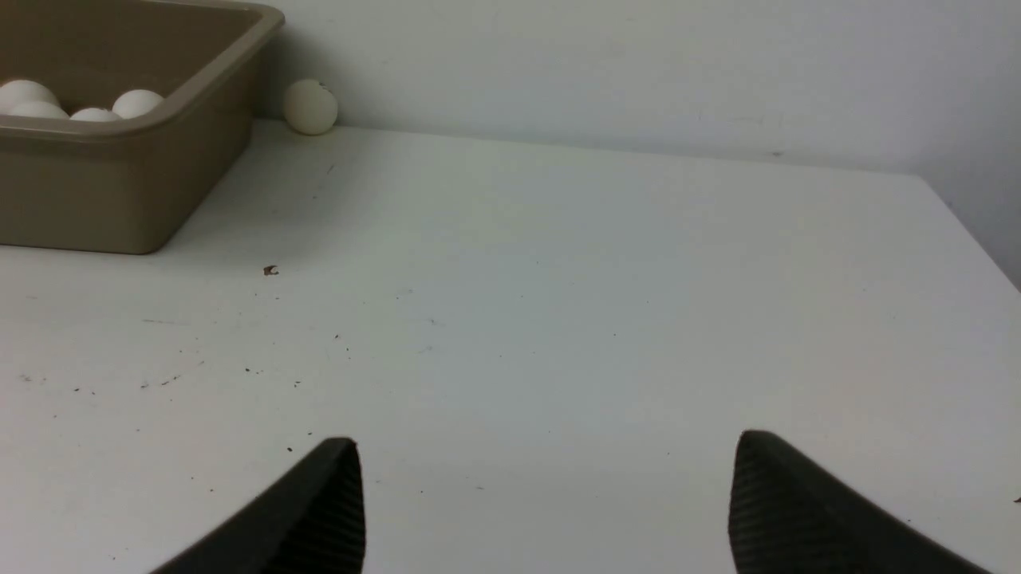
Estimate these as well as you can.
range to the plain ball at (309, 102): 54.6 cm.
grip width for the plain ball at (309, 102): 4.0 cm.
